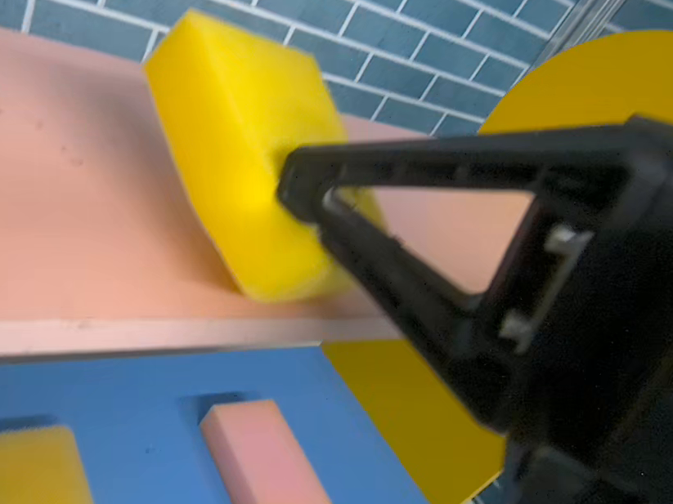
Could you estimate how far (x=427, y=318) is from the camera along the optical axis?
0.477 feet

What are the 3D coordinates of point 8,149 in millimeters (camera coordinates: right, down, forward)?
(-117, -35, 174)

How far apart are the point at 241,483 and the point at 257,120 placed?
34.8cm

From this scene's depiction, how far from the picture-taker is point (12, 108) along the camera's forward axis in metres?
0.196

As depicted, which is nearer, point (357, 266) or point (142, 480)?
point (357, 266)

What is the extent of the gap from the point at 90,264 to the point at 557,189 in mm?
117

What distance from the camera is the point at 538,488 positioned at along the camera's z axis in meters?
0.117

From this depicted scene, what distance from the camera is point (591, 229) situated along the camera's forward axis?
4.84 inches

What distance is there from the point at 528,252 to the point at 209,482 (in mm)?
385

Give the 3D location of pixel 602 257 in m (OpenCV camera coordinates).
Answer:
(0.045, 0.001, 0.124)

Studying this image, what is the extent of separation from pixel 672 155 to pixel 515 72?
0.832m

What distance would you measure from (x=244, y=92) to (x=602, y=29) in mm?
850

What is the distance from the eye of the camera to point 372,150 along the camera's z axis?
141mm

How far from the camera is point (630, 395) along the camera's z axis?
0.378 ft

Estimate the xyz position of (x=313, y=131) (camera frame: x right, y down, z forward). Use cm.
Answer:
(-0.9, -3.6, 18.6)

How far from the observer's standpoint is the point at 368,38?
0.698 m

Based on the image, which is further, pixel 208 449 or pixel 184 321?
pixel 208 449

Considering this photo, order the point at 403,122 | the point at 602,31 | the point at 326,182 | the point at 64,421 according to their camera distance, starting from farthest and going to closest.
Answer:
the point at 602,31 → the point at 403,122 → the point at 64,421 → the point at 326,182

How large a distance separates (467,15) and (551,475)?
73.7 centimetres

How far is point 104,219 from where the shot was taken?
0.176 m

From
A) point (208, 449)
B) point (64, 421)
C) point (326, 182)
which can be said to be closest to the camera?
point (326, 182)

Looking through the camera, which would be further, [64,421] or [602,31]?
[602,31]

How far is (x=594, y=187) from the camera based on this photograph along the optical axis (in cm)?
12.7
